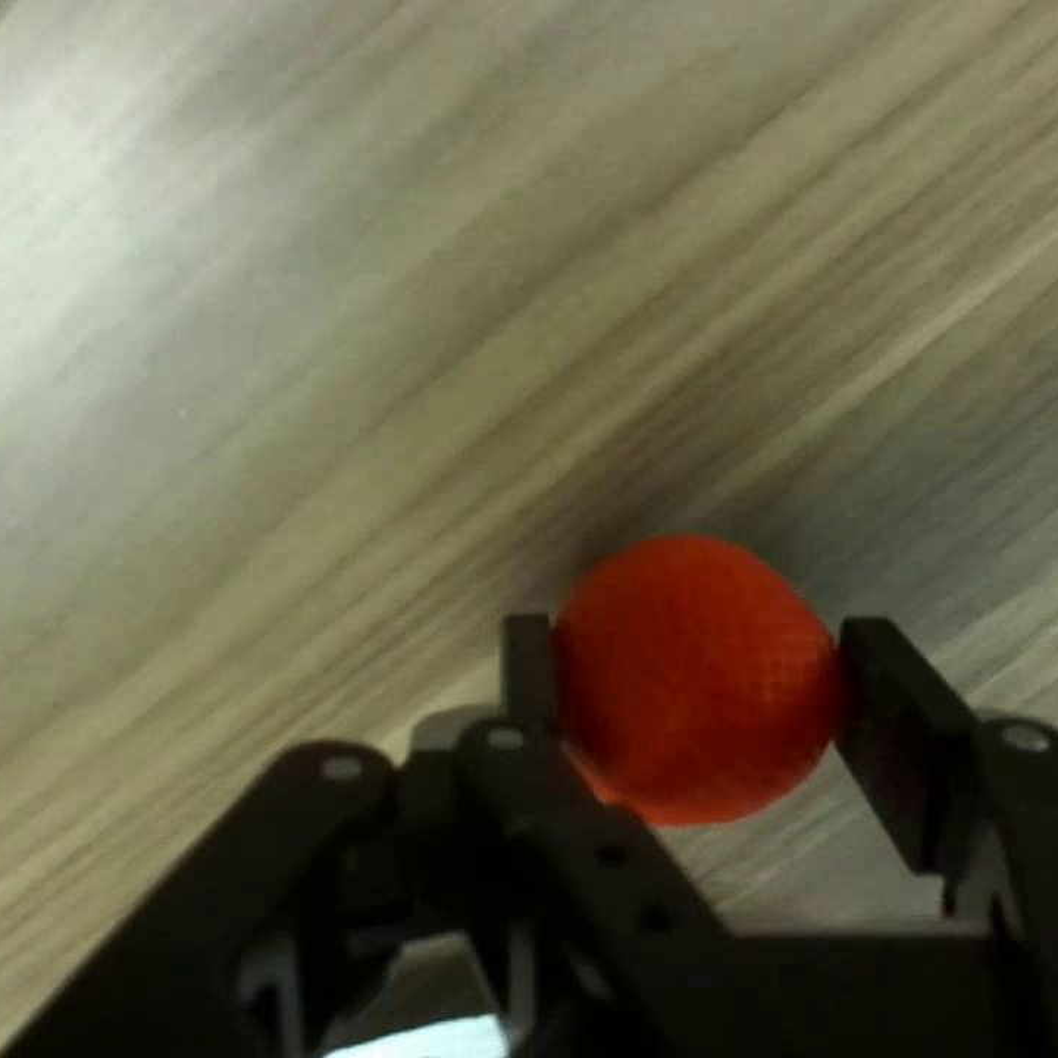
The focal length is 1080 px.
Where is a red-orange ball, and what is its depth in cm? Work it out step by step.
Location: (698, 659)
Endpoints: (687, 537), (710, 822)
Span in the image = √((710 - 687)² + (822 - 537)²) = 286 px
Real span ≈ 4.1 cm
Distance = focal length × real span / span in the image = 1080 × 4.1 / 286 = 15.5 cm
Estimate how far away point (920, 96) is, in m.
0.157
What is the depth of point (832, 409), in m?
0.175
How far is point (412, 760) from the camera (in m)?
0.129
